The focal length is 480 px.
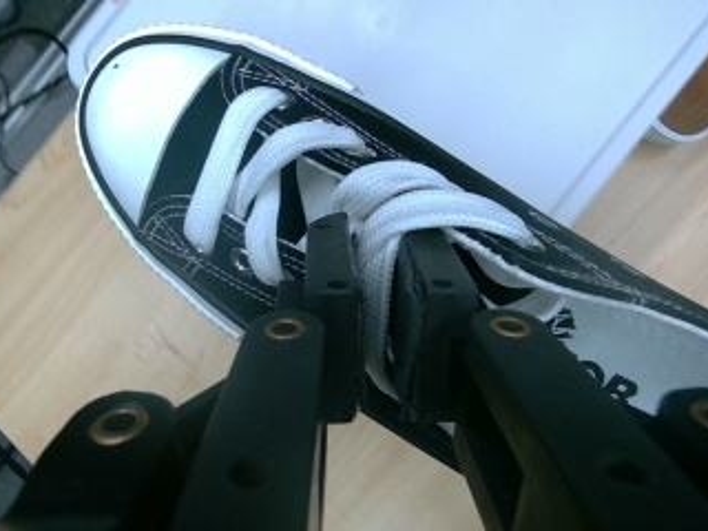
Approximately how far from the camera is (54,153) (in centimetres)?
43.8

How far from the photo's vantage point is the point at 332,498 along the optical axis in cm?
38.0

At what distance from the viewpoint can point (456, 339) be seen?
8.6cm

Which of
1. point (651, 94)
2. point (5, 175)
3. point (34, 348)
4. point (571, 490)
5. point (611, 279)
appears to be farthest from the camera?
point (5, 175)

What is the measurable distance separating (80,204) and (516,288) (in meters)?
0.43

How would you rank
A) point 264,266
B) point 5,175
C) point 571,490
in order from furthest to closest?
1. point 5,175
2. point 264,266
3. point 571,490

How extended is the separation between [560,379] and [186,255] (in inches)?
4.67

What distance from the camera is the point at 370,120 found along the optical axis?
13.8 cm

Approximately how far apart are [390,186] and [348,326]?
0.05 metres

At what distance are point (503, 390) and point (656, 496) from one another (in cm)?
2.1

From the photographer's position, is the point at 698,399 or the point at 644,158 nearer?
the point at 698,399

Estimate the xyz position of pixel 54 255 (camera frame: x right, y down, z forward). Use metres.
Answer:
(-0.278, -0.009, 0.430)

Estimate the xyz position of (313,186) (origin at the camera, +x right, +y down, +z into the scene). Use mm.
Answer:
(-13, -24, 148)

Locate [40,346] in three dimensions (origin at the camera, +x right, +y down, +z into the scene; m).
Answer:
(-0.285, 0.074, 0.421)

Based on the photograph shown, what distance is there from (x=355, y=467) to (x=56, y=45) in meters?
1.49

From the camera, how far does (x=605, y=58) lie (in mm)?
224

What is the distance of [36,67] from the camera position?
4.319ft

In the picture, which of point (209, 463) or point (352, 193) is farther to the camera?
point (352, 193)

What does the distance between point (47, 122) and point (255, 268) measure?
1.48m

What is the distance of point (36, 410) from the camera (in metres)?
0.41

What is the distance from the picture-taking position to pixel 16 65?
1322 millimetres

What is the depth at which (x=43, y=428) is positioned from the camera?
41.3 cm

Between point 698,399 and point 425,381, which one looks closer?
point 698,399
